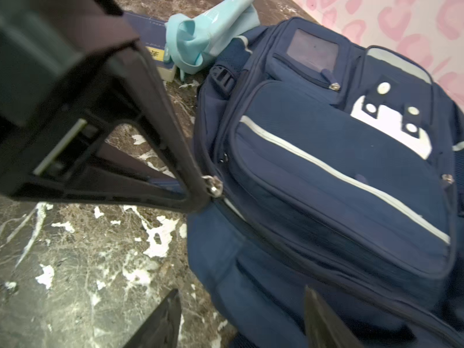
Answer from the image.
As viewed by the camera, the gripper fingers sit, relative to the blue book at (149,27), on the right.
from the camera's view, the yellow label at (159,54) is, relative to the zip slider at (327,74), on the left.
